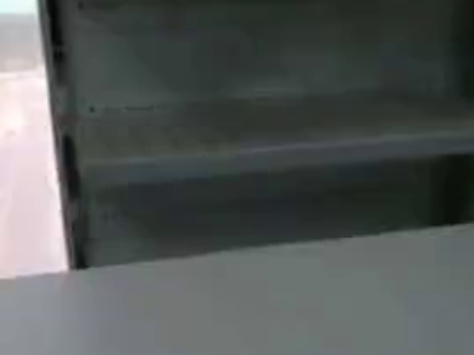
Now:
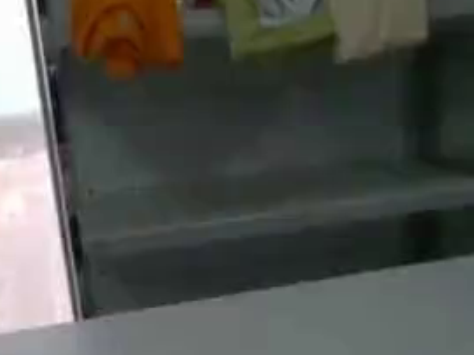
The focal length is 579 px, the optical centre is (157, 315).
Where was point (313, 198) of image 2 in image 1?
[345, 130]
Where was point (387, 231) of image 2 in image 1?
[416, 172]
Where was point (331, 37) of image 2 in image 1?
out of view
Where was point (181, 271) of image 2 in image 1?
[187, 204]
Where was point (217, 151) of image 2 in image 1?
[237, 68]
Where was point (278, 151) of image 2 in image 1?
[306, 72]
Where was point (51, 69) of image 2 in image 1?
out of view
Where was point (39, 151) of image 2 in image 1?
[35, 56]
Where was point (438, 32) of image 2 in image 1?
out of view
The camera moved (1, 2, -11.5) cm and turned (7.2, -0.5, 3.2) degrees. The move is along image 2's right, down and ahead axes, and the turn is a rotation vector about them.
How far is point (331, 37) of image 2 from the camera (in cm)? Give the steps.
Match in image 1: out of view, so can't triangulate
Estimated depth ≈ 101.0 cm
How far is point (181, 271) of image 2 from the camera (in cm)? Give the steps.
Match in image 1: (187, 204)
Lens distortion: small
Without the rotation = (187, 204) rotated by (-7.2, 0.5, -3.2) degrees = (187, 276)
Disparity in x = 187 - 181 = 6 px, too small to triangulate
Estimated depth ≈ 148.7 cm
